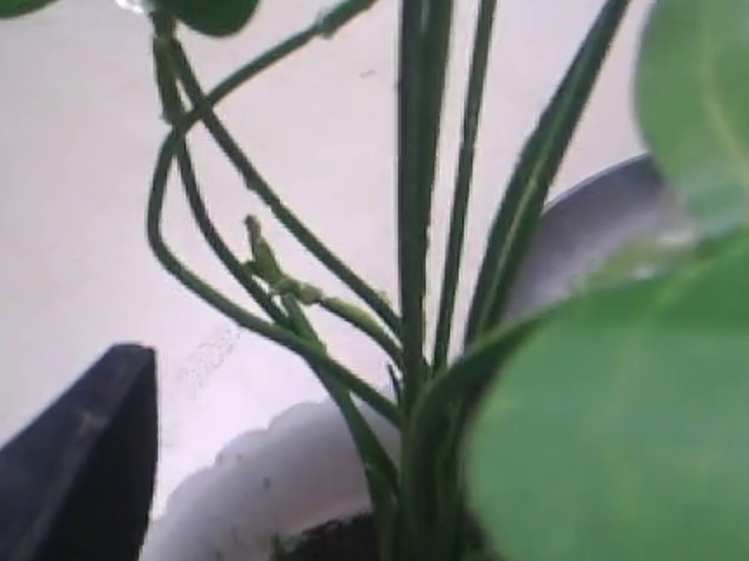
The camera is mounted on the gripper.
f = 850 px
[INFO] jaws-to-pot @ (235,525) translation: left by 1.8 centimetres / down by 6.8 centimetres / forward by 5.2 centimetres
